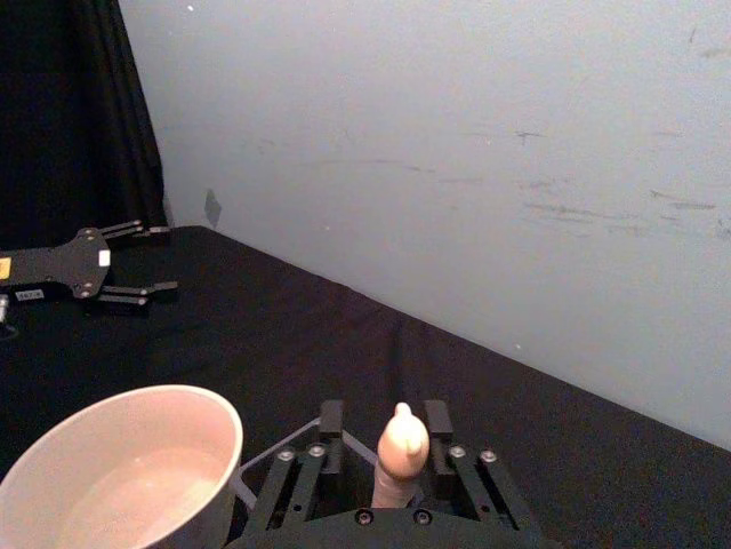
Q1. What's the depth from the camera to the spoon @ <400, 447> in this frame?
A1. Its depth is about 156 mm.

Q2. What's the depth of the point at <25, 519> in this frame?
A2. Its depth is about 248 mm.

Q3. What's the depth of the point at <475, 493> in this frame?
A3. Its depth is about 120 mm.

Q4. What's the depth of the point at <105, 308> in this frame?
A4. Its depth is about 364 mm.

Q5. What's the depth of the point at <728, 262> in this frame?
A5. Its depth is about 309 mm.

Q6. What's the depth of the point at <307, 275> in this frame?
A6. Its depth is about 655 mm.

